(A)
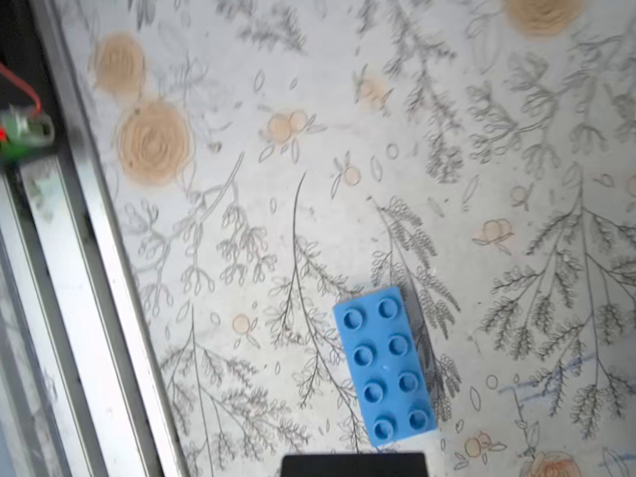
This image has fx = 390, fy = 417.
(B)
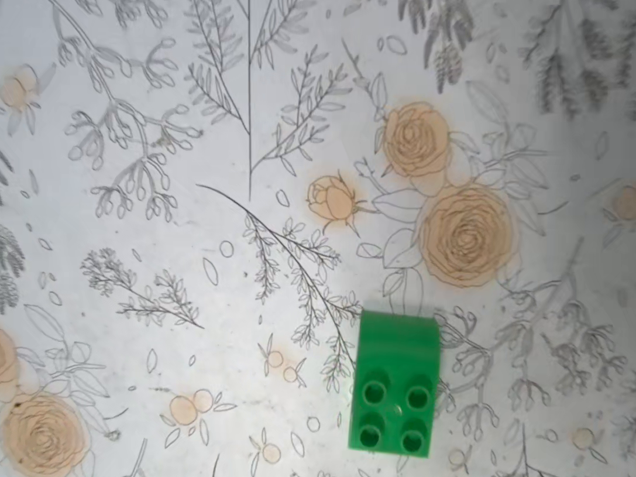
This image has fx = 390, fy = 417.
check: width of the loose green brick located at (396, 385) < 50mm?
yes
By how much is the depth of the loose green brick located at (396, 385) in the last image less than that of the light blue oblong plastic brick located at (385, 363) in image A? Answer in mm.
33mm
